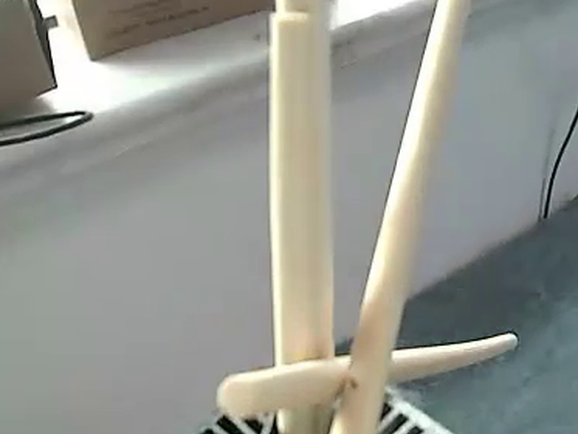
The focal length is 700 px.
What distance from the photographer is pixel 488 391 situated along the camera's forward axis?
0.516 meters

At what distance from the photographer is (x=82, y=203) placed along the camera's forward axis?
41.9 cm

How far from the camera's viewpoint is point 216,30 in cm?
46.3

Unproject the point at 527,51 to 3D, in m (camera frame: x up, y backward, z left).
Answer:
(0.141, -0.599, -0.204)

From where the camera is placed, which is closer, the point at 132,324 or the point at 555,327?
the point at 132,324

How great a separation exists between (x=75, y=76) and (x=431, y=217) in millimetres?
314

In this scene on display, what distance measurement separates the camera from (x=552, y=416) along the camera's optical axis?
48.5 centimetres

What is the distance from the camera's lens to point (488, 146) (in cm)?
61.5

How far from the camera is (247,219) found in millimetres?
491

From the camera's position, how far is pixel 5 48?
0.366 m

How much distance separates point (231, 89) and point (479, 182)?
290mm

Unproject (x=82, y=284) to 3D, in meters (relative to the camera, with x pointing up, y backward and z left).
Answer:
(-0.042, -0.437, 0.125)

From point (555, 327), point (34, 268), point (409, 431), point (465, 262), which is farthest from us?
point (465, 262)

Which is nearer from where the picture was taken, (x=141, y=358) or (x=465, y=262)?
(x=141, y=358)

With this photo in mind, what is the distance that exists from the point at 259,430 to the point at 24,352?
1.159 ft

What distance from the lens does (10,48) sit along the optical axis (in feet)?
1.203

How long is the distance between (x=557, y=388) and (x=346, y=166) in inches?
9.10

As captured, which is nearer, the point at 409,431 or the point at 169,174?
the point at 409,431

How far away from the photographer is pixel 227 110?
435 millimetres

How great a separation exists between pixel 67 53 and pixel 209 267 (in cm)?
16.0

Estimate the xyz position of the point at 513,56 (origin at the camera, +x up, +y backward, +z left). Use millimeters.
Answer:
(135, -591, -189)

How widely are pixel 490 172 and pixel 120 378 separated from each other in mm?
366

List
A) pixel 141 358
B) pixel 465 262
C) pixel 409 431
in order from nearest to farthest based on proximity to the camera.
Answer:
pixel 409 431
pixel 141 358
pixel 465 262
